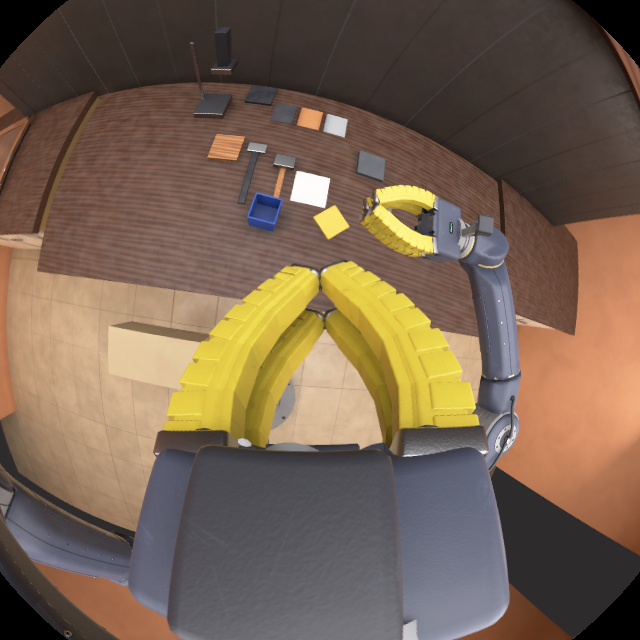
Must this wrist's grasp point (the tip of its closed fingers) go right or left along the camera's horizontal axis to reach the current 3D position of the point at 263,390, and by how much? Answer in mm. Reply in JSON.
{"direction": "left", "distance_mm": 28}

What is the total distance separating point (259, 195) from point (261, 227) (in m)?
0.086

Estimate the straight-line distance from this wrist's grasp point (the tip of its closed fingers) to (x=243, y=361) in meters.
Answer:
0.075

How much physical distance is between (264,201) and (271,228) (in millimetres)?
77

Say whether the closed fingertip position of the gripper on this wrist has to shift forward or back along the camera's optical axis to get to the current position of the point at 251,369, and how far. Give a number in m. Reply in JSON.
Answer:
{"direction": "back", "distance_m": 0.058}

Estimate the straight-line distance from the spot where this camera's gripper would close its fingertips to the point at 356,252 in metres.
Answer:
0.567

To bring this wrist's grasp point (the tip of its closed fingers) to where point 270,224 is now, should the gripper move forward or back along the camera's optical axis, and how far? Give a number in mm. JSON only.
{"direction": "forward", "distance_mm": 406}

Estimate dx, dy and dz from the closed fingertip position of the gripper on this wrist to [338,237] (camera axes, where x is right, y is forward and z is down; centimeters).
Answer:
(5.0, 51.3, -21.7)

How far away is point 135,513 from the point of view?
1332 millimetres

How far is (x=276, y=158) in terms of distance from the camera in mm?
575

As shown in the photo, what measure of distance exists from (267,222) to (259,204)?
0.102 metres

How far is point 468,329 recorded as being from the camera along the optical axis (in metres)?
0.803

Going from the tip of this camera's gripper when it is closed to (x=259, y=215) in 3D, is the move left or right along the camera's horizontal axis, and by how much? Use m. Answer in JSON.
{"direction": "left", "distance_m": 0.162}

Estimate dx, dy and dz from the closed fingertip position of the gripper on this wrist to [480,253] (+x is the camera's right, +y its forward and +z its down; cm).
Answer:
(25.8, 18.2, -9.4)

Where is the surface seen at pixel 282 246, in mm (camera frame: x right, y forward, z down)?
(-99, 626, -195)

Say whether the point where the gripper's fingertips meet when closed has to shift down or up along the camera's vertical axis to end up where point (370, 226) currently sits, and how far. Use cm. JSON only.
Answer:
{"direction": "up", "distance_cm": 11.8}

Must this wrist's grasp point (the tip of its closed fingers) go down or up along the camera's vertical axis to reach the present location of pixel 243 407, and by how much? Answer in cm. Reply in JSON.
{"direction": "down", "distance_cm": 4.4}

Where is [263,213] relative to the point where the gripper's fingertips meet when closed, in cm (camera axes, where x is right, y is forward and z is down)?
(-15.2, 45.5, -27.1)

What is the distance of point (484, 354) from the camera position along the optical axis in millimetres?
373

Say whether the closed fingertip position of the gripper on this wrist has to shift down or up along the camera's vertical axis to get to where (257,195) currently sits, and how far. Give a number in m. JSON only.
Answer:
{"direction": "up", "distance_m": 0.294}
